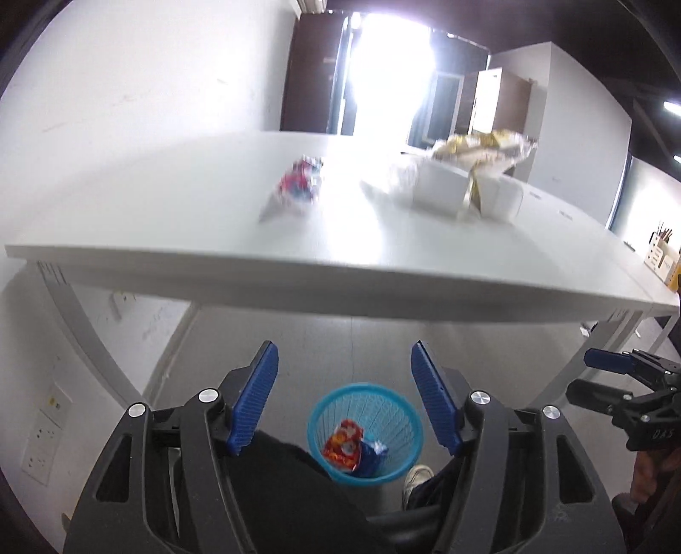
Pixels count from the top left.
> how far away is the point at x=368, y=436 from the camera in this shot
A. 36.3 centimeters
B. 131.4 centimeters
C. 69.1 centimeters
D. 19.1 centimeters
C.
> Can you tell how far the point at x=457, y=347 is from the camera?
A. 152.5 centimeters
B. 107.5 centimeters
B.
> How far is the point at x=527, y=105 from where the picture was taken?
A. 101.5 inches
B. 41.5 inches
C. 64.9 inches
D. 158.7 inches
C.
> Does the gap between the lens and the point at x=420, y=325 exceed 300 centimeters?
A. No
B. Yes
A.
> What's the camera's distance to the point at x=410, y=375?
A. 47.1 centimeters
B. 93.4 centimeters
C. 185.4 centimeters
B.
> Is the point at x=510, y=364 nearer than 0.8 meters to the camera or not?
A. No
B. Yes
A.
